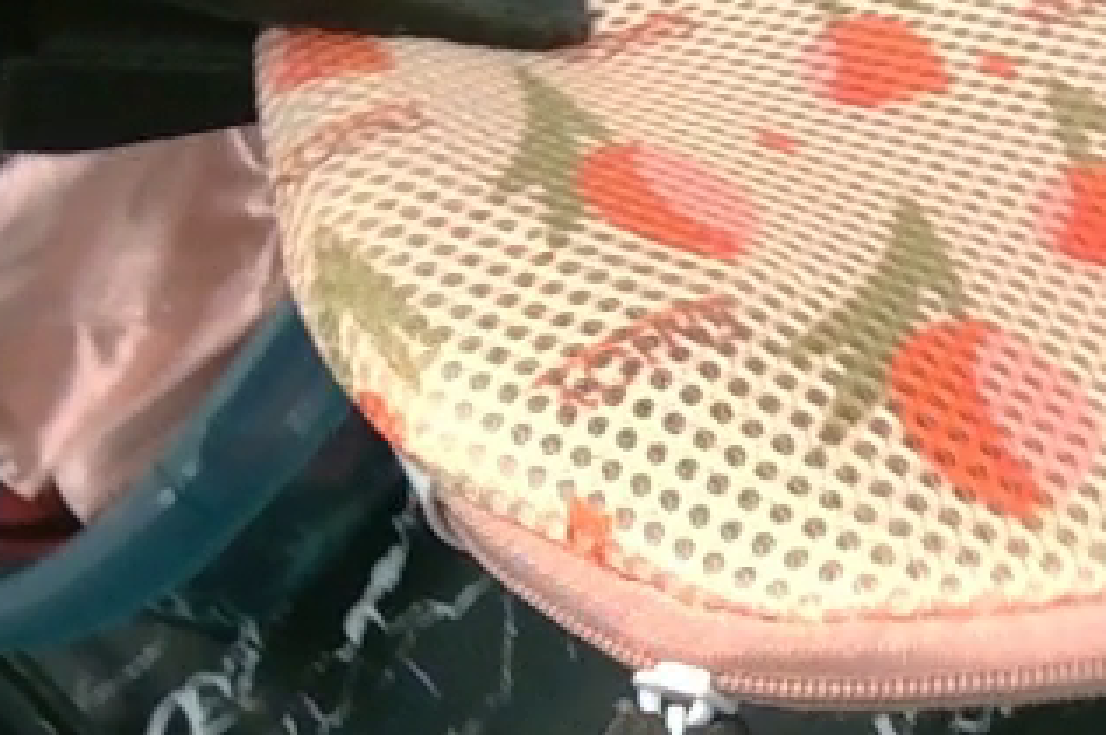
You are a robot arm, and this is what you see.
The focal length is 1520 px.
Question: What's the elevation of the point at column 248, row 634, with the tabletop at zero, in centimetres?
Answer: roughly 0.0 cm

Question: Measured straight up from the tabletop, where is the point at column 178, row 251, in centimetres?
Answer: roughly 4.3 cm

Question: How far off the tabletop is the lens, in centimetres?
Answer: roughly 30.3 cm

